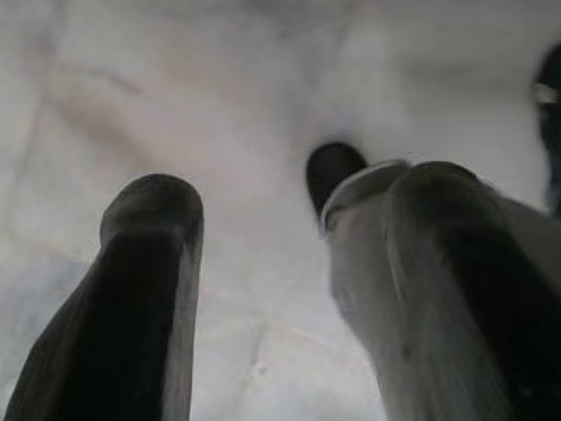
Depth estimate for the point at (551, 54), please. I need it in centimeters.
~55.7 cm.

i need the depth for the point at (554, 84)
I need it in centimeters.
~55.3 cm.

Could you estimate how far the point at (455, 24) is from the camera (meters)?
~0.553 m.

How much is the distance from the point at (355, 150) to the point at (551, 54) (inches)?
~8.3 in.

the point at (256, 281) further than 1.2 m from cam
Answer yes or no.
No.

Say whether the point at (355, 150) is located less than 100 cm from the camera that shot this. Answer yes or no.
Yes.

